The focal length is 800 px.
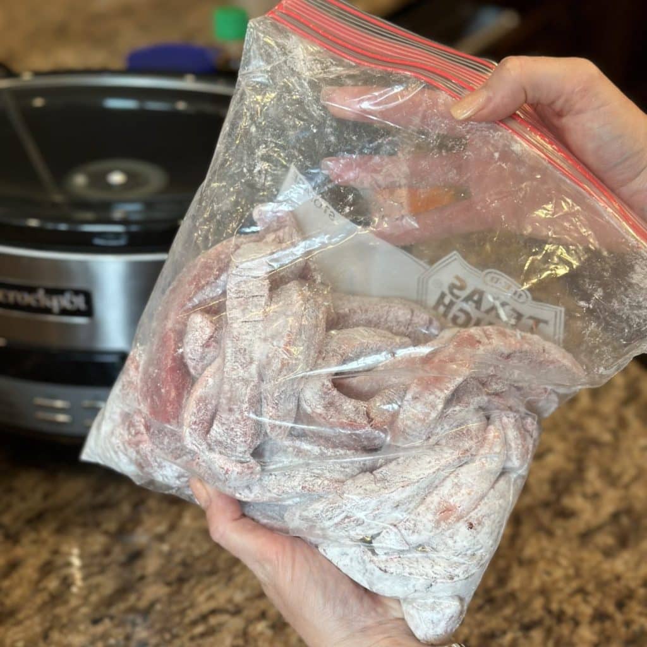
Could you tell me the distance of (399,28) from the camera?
0.65m

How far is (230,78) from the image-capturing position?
101cm

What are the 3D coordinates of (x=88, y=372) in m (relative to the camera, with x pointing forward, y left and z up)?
(0.81, 0.24, -0.05)

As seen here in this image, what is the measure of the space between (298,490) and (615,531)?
45 cm

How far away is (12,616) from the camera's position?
751mm

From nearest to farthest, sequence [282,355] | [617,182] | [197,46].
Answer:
[282,355], [617,182], [197,46]

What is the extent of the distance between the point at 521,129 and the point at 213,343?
0.27 metres

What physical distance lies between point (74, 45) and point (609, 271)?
1.29 m

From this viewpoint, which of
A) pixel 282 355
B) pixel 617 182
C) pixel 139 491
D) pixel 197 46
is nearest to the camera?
pixel 282 355

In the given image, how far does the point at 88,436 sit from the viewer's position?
2.37ft

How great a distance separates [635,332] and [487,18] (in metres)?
1.38

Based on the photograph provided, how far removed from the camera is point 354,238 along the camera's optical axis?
0.62 metres

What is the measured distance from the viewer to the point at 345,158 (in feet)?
2.02

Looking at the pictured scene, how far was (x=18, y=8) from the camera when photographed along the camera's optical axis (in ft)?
5.51

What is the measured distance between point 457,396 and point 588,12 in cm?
219

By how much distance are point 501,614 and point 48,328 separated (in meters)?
0.53

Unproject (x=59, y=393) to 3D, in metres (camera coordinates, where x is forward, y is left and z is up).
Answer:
(0.82, 0.27, -0.07)

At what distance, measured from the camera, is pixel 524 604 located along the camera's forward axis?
786mm

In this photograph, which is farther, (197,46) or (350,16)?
(197,46)

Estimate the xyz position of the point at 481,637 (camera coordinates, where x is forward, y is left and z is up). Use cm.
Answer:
(76, -15, -30)

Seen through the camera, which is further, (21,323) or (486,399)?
(21,323)

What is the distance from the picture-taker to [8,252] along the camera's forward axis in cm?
76

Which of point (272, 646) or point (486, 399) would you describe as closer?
point (486, 399)
